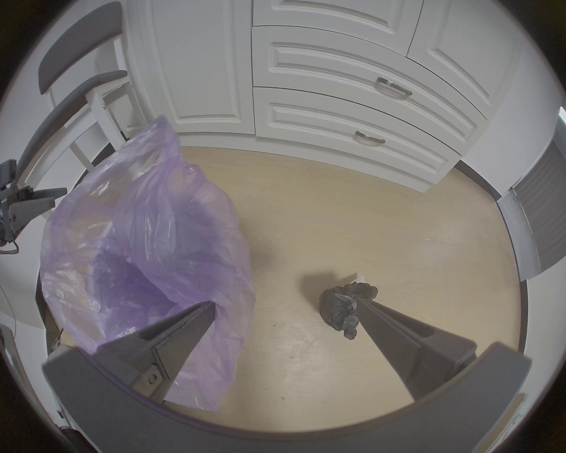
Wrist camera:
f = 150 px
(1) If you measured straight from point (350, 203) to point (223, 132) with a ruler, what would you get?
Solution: 55.3cm
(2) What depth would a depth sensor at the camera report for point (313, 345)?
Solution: 30.0cm
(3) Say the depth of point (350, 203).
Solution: 50.1cm
